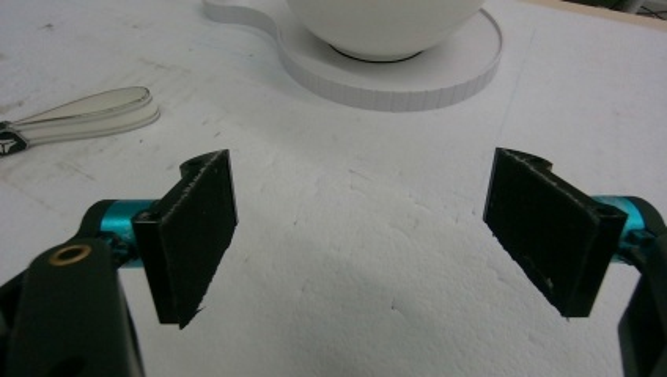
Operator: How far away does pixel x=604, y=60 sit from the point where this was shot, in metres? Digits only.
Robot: 0.25
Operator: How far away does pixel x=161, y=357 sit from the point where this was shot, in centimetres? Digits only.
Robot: 13
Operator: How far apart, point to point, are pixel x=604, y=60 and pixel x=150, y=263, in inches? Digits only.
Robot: 13
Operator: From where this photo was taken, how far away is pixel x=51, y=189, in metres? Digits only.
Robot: 0.18
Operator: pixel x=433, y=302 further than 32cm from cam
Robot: no
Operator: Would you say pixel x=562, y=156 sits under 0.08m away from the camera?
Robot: no
